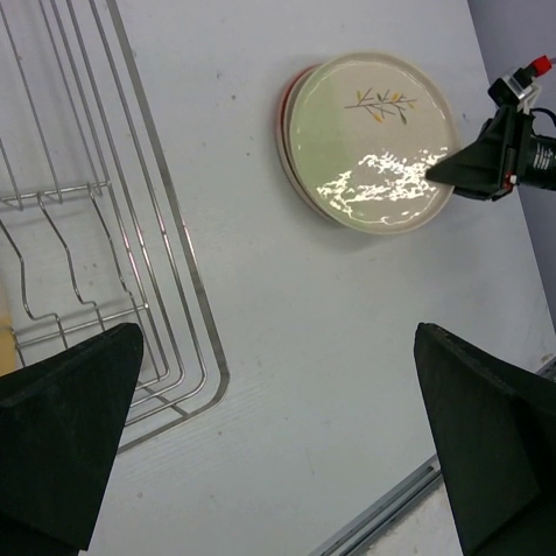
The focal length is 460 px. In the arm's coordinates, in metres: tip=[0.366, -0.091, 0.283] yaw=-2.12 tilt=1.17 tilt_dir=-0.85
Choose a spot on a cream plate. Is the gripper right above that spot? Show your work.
Cream plate: pixel (370, 125)
Going straight down, the gripper lands at: (96, 356)
Offset right in the picture ≈ 0.255 m
Offset up in the picture ≈ 0.256 m
Picture right, in the arm's axes = (cos(yaw), sin(yaw)) = (cos(-2.12), sin(-2.12)) = (-0.522, -0.853)
Picture up, in the arm's axes = (-sin(yaw), cos(yaw)) = (0.853, -0.522)
Move = offset right * picture right + offset up * picture up = 0.255 * (-0.522, -0.853) + 0.256 * (0.853, -0.522) = (0.085, -0.351) m
Goal = tip + move = (0.366, -0.091) + (0.085, -0.351) = (0.451, -0.442) m
Length of the move = sqrt(0.085^2 + (-0.351)^2) = 0.361 m
Lined up (within 0.02 m)? 0.361 >= 0.02, so no
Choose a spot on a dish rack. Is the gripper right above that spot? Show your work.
Dish rack: pixel (33, 107)
Going straight down, the gripper lands at: (96, 356)
Offset right in the picture ≈ -0.065 m
Offset up in the picture ≈ 0.200 m
Picture right, in the arm's axes = (cos(yaw), sin(yaw)) = (cos(-2.12), sin(-2.12)) = (-0.522, -0.853)
Picture up, in the arm's axes = (-sin(yaw), cos(yaw)) = (0.853, -0.522)
Move = offset right * picture right + offset up * picture up = -0.065 * (-0.522, -0.853) + 0.200 * (0.853, -0.522) = (0.205, -0.049) m
Goal = tip + move = (0.366, -0.091) + (0.205, -0.049) = (0.571, -0.140) m
Length of the move = sqrt(0.205^2 + (-0.049)^2) = 0.211 m
Lined up (within 0.02 m)? 0.211 >= 0.02, so no
